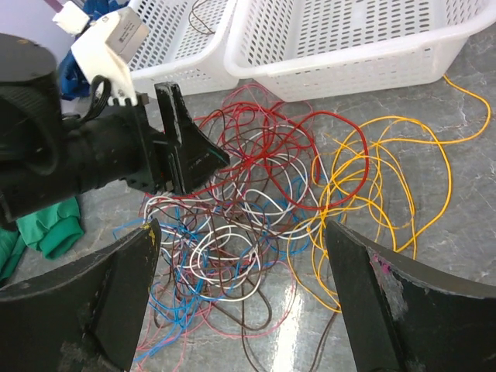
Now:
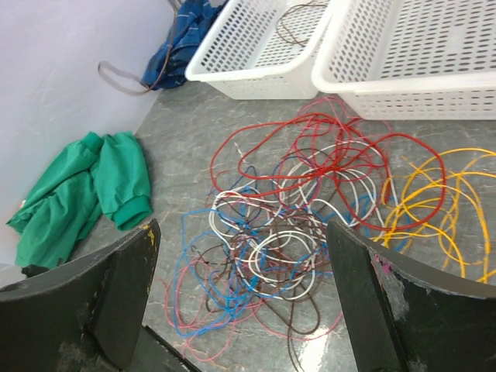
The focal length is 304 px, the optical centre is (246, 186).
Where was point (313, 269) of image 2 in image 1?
[258, 261]
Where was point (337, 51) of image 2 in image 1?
[248, 35]
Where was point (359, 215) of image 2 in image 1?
[294, 198]
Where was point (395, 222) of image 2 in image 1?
[328, 200]
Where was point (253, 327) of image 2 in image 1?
[206, 334]
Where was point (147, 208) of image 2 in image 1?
[78, 229]
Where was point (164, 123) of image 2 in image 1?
hidden
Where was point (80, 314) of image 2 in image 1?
on the gripper
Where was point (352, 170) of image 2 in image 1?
[281, 154]
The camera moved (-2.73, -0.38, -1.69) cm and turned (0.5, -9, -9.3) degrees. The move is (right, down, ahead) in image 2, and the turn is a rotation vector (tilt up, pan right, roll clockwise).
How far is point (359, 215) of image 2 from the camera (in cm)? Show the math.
Same point in image 1: (294, 198)
Lens distortion: small
Corrected for the turn = (294, 198) rotated by (-0.5, 9, 9.3) degrees = (341, 213)
Shift in x = 341 - 359 = -18 px
Pixels from centre = 341 - 246 = 95 px
Depth = (focal length * move right - pixels from centre * move ahead) / shift = (304 * (-2.73) - 95 * (-1.69)) / (-18) = (-829.92 - (-160.55)) / (-18) = -669.37 / (-18) = 37.2 cm
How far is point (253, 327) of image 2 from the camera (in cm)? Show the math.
Same point in image 1: (206, 334)
Lens distortion: small
Corrected for the turn = (206, 334) rotated by (-0.5, 9, 9.3) degrees = (230, 331)
Shift in x = 230 - 253 = -23 px
Pixels from centre = 230 - 246 = -16 px
Depth = (focal length * move right - pixels from centre * move ahead) / shift = (304 * (-2.73) - (-16) * (-1.69)) / (-23) = (-829.92 - 27.04) / (-23) = -856.96 / (-23) = 37.3 cm
